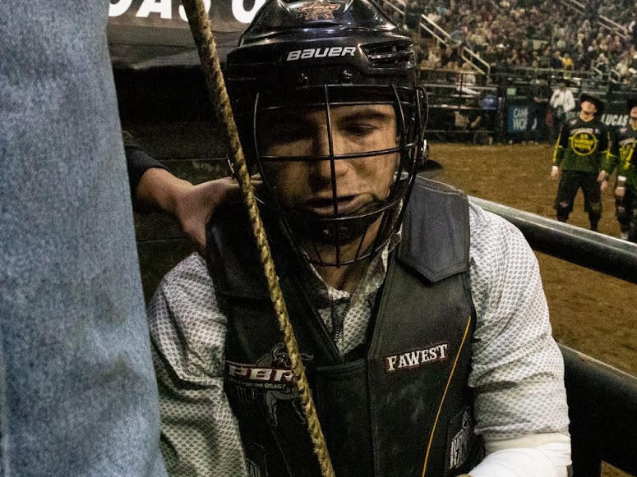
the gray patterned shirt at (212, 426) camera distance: 104.9 cm
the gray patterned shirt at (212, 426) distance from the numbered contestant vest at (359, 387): 17.5 cm
